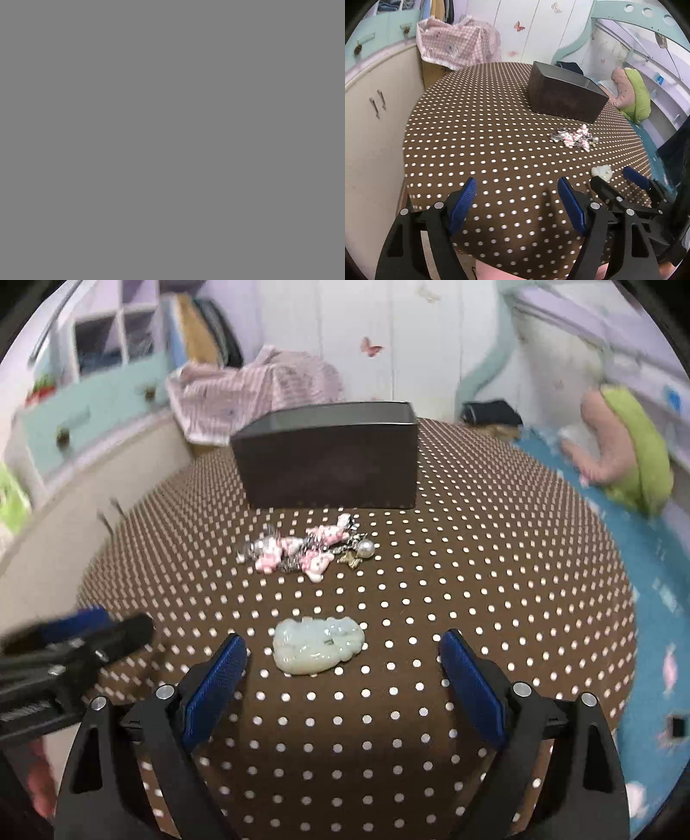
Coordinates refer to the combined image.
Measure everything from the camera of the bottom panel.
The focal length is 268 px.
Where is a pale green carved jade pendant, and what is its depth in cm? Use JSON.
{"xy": [317, 645], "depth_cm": 11.5}
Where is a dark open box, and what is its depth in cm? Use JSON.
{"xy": [331, 460], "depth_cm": 18.1}
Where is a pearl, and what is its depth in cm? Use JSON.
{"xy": [308, 547], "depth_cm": 16.6}
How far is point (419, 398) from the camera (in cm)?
130.6
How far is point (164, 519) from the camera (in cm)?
23.5
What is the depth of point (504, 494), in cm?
20.9
